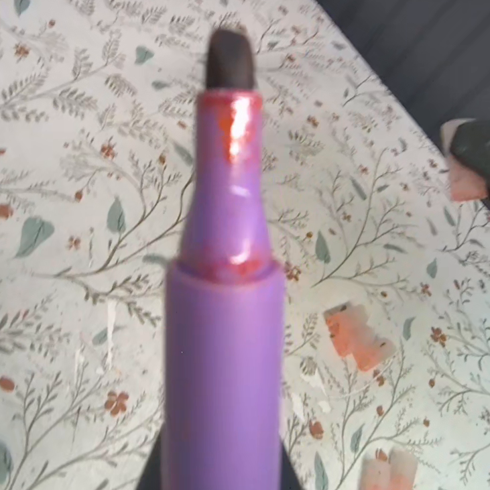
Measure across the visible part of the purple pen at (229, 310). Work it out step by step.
Real size ≈ 1.4 cm
Edge pixels: (166, 309), (283, 312)
Size in the image = sqrt((283 - 166)^2 + (312 - 309)^2) = 117 px
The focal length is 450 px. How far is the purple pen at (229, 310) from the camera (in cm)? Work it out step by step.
Distance from the camera = focal length * real size / size in the image = 450 * 1.4 / 117 = 5.4 cm
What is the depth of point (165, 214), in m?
0.362
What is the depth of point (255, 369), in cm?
5.1
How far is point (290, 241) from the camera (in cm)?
40.7
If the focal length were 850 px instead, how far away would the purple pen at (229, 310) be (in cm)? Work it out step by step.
Distance from the camera = focal length * real size / size in the image = 850 * 1.4 / 117 = 10.2 cm
